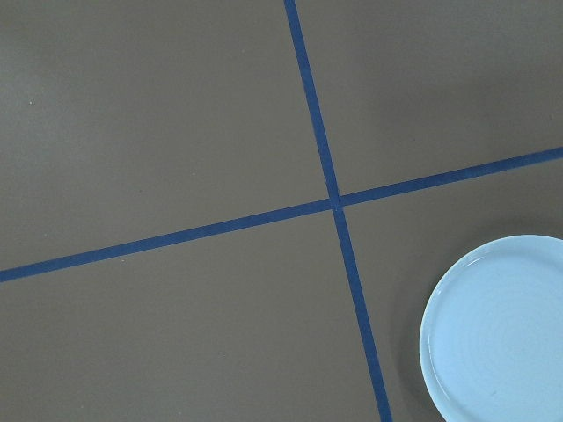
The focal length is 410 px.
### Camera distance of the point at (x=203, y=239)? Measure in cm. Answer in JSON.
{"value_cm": 37.5}

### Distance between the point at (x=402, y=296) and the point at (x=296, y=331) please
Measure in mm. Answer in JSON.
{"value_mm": 99}

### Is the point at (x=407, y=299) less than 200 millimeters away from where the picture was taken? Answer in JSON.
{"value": false}

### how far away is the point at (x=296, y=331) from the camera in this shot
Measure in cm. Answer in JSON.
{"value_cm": 36.6}

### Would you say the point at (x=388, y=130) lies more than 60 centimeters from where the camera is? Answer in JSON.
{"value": false}

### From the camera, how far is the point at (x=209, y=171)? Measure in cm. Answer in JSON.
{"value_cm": 37.9}

